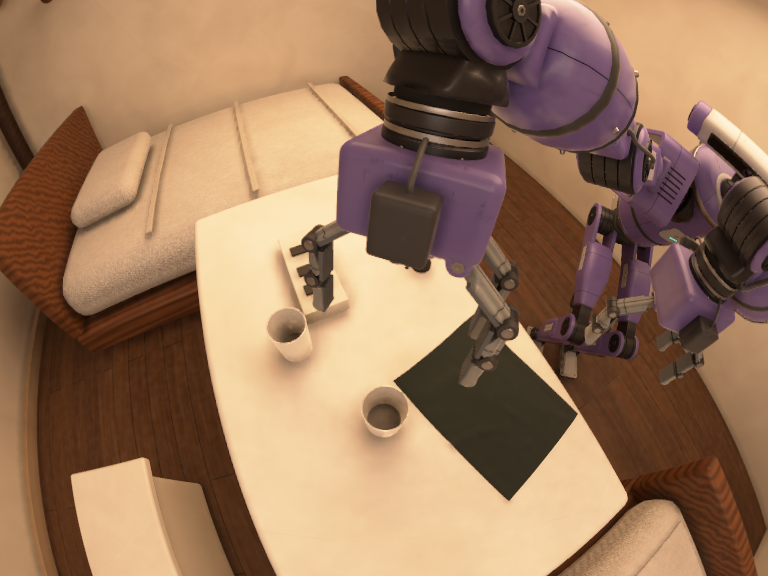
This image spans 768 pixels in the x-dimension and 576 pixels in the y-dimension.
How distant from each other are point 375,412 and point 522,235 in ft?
5.468

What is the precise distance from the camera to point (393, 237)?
15.3cm

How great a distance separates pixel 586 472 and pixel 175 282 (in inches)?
64.78

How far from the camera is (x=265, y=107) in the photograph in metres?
1.780

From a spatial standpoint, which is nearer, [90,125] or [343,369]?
[343,369]

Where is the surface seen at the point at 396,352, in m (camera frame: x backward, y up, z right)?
(-0.587, -0.120, 0.023)

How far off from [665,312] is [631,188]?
0.542ft

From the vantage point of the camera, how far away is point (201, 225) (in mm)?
778

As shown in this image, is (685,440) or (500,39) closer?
(500,39)

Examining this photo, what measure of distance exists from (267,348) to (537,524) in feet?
1.936

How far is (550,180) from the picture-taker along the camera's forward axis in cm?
206.8

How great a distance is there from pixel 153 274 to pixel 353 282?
41.13 inches

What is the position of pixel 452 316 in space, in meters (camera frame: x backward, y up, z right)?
(-0.635, -0.057, 0.138)

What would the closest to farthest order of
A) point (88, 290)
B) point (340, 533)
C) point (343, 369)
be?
point (340, 533) → point (343, 369) → point (88, 290)

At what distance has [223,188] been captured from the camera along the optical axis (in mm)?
1256

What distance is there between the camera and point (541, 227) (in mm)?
1887

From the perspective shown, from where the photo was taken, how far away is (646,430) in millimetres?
1114

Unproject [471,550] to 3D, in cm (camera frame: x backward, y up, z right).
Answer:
(-37.9, -41.9, 14.0)

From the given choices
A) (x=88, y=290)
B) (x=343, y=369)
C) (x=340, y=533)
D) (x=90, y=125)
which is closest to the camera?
(x=340, y=533)

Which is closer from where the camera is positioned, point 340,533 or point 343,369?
point 340,533

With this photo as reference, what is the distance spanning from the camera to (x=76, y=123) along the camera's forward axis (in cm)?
119.5

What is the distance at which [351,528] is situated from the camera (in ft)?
1.322

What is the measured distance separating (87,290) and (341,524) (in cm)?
143.6
